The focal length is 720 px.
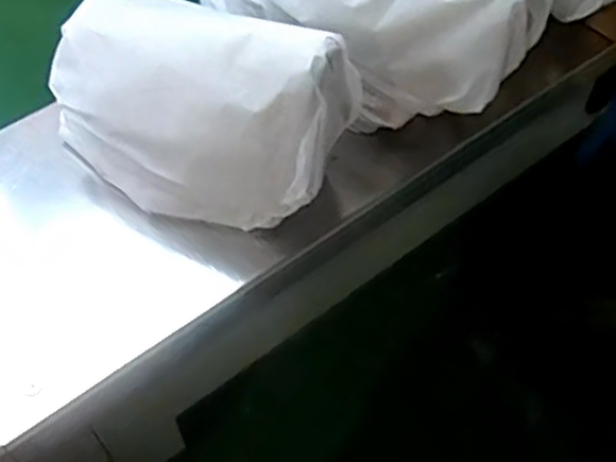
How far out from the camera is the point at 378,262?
1.038m

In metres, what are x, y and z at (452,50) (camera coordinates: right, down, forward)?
(0.087, -0.109, 0.437)

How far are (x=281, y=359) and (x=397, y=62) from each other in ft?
2.701

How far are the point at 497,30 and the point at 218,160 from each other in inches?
7.11

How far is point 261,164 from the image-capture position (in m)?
0.432

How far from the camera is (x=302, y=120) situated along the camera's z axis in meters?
0.410

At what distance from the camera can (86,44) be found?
44.9cm

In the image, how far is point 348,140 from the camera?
54.4cm

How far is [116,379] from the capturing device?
44.3cm

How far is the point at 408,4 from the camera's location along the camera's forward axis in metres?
0.435

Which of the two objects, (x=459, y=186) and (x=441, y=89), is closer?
(x=441, y=89)

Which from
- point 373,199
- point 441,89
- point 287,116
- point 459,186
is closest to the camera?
point 287,116

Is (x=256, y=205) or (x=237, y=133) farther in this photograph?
(x=256, y=205)

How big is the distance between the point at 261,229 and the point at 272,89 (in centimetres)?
12.1

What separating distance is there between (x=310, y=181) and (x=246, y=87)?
0.069 m

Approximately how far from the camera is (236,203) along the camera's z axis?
0.465 m

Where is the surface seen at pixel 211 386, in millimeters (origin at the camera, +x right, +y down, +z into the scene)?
(-129, 208, 957)

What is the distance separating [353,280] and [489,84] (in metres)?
0.589

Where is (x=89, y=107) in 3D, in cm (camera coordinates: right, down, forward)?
(-14.2, -8.0, 45.7)

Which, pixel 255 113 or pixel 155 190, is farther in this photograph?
pixel 155 190

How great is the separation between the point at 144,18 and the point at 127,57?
2.7 cm

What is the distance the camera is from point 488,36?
0.422 m

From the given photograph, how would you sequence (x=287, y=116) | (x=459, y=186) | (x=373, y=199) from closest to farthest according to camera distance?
(x=287, y=116) < (x=373, y=199) < (x=459, y=186)
